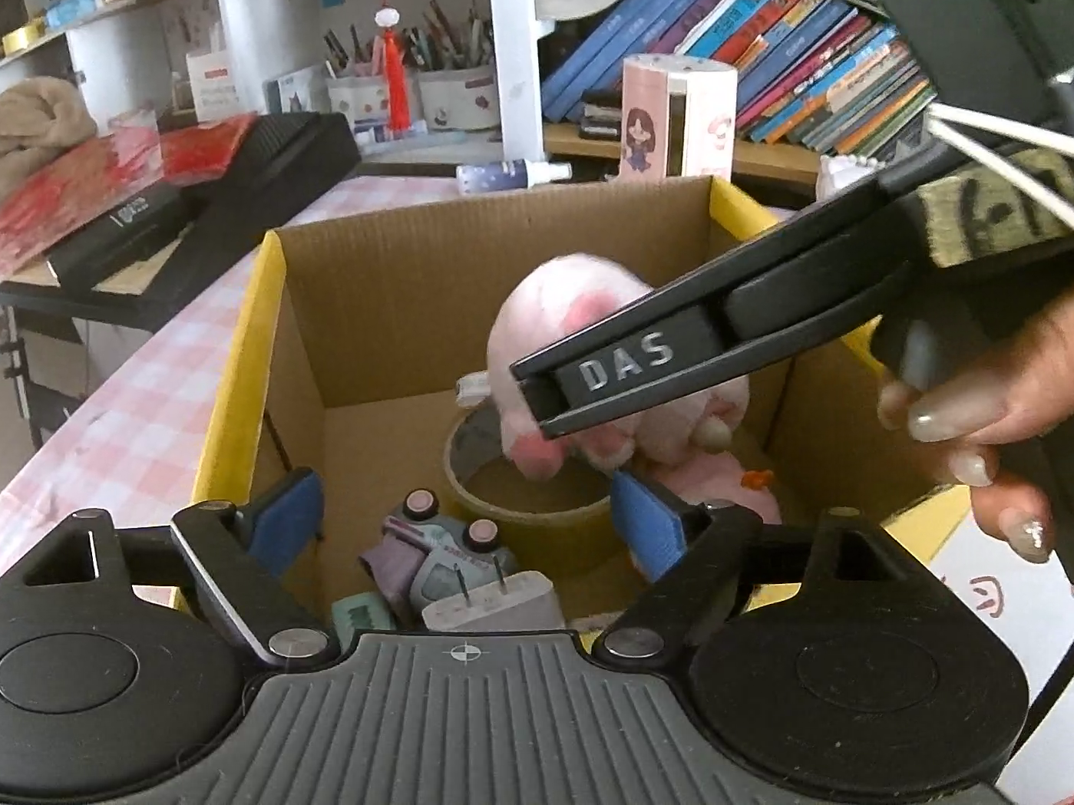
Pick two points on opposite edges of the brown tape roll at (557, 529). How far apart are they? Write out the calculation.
Actual size ≈ 8.4 cm
Edges: (445, 448), (615, 553)
Size in pixels = √((615 - 445)² + (553 - 448)²) = 200 px
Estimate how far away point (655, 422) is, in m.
0.193
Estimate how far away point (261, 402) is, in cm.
19.1
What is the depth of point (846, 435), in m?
0.200
